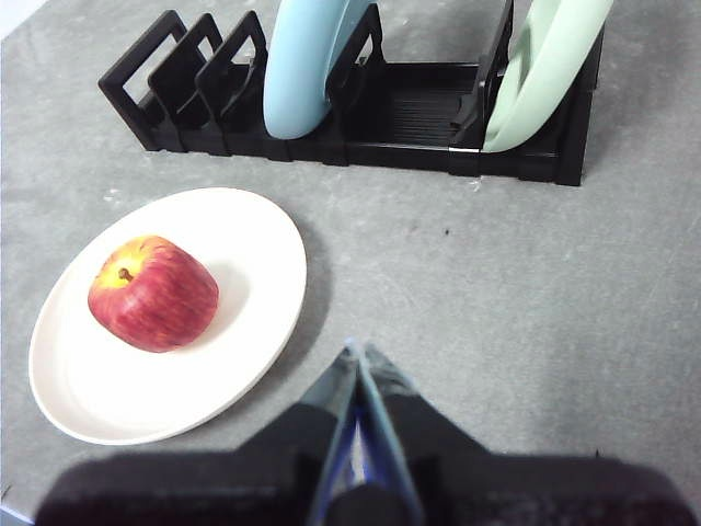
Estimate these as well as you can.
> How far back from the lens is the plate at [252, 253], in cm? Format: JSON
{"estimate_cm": 36.8}
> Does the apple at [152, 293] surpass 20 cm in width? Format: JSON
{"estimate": false}
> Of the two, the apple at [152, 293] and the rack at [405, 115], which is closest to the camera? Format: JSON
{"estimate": "apple"}
